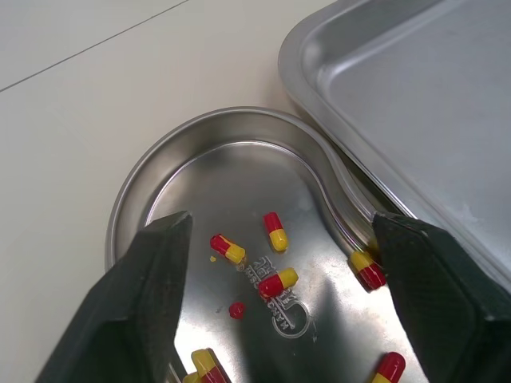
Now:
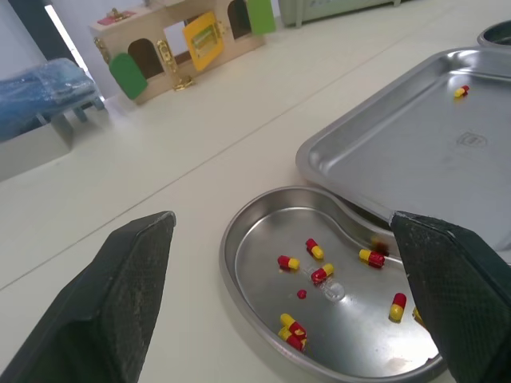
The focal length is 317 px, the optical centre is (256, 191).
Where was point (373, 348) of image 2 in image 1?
out of view
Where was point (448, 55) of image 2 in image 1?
out of view
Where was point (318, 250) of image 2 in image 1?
[281, 239]
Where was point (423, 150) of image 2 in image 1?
[496, 73]
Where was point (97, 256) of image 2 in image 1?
on the gripper
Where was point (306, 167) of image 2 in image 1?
[292, 74]
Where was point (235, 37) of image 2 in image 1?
out of view
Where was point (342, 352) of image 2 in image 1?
out of view
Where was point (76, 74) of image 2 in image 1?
out of view
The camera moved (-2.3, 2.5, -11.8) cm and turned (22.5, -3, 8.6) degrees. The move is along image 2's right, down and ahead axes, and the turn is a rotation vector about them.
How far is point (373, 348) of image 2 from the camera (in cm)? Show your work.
Same point in image 1: out of view, so can't triangulate
Estimated depth ≈ 18.4 cm
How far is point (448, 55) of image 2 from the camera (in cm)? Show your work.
Same point in image 1: out of view, so can't triangulate
Estimated depth ≈ 38.7 cm
